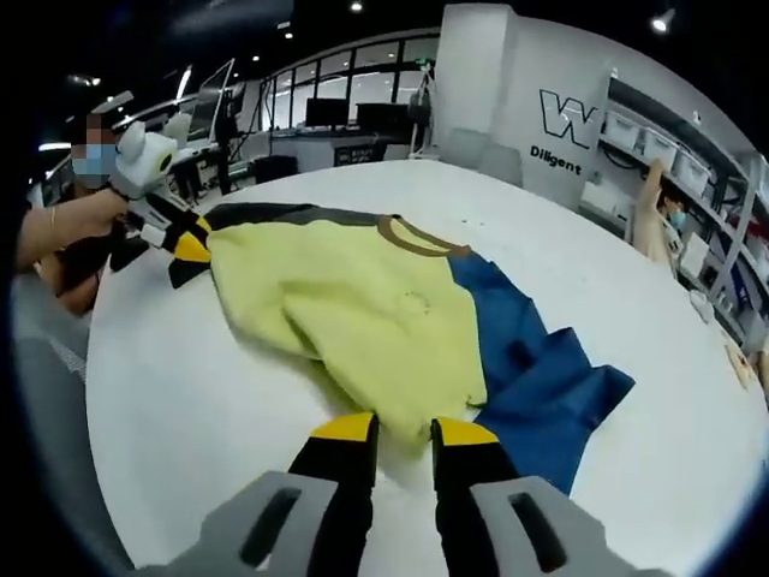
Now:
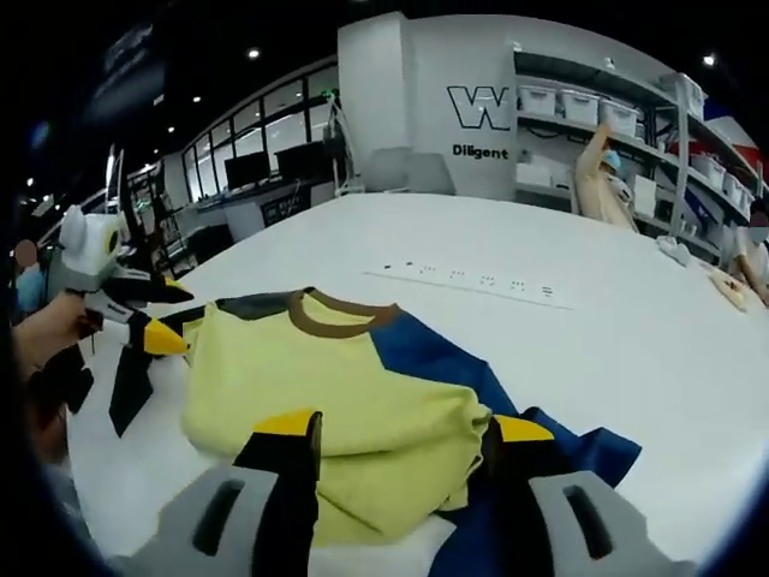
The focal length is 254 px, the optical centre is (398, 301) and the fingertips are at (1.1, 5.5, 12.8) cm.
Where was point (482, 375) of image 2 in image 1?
[526, 308]
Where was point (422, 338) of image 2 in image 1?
[486, 272]
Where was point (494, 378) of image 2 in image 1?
[535, 311]
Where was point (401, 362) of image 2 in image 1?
[469, 282]
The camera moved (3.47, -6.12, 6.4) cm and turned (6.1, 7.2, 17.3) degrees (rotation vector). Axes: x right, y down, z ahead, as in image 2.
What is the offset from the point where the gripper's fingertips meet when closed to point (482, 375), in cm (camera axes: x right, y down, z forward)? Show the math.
Match in image 1: (526, 308)
Lens distortion: too large to triangulate
Depth by eye ~ 19.2 cm
Right of the camera ~ 6.8 cm
Down from the camera ~ 6.0 cm
From the fingertips = (right, down, depth) - fingertips = (6.8, 6.0, 19.2) - (1.1, 5.5, 12.8) = (5.7, 0.5, 6.4) cm
Between the fingers? no
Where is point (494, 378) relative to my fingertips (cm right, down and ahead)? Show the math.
Match in image 1: (535, 311)
Lens distortion: too large to triangulate
Depth by eye ~ 18.7 cm
Right of the camera ~ 7.7 cm
Down from the camera ~ 6.2 cm
From the fingertips = (right, down, depth) - fingertips = (7.7, 6.2, 18.7) - (1.1, 5.5, 12.8) = (6.6, 0.7, 5.9) cm
Between the fingers? no
